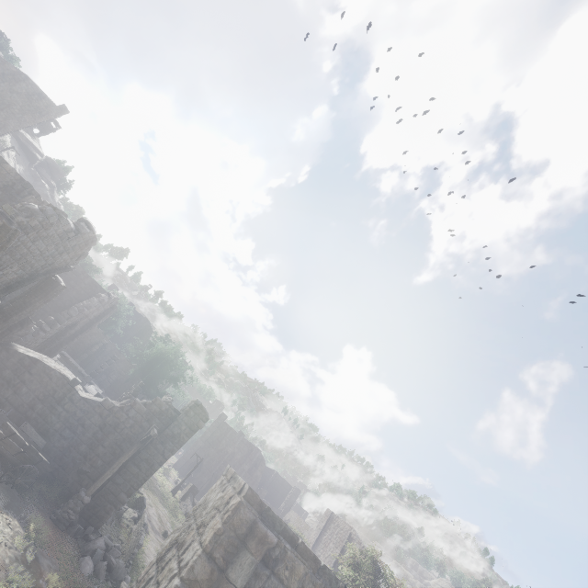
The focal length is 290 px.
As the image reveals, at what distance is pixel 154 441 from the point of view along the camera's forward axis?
618 inches

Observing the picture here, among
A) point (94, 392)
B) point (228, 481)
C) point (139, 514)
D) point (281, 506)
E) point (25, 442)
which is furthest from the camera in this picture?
point (281, 506)

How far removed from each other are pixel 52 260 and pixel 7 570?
10079 mm

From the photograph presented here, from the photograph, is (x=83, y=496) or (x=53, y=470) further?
(x=53, y=470)

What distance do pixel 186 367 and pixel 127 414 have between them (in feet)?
101

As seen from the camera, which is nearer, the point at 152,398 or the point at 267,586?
the point at 267,586

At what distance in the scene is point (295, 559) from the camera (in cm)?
736

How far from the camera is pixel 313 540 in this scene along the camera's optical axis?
141 feet

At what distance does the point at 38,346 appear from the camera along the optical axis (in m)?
19.0

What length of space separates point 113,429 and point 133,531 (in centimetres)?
767

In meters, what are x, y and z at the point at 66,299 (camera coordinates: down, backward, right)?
(0.40, -23.47, -18.15)

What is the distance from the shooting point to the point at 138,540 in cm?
1525

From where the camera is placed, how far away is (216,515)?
753 cm

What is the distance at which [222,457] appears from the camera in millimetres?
53344

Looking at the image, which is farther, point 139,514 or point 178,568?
point 139,514

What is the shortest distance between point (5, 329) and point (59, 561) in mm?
9927

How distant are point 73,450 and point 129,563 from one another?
5.78 meters

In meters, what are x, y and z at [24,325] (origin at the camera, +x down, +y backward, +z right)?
(1.54, -14.24, -13.06)

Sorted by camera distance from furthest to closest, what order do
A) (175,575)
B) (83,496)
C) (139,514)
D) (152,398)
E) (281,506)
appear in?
(281,506)
(152,398)
(139,514)
(83,496)
(175,575)

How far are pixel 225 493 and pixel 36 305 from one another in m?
13.1

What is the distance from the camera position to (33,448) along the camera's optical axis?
457 inches

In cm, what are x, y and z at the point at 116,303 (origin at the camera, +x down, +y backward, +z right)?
(82, -2494, -1508)

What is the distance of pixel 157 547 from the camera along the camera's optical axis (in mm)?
19219
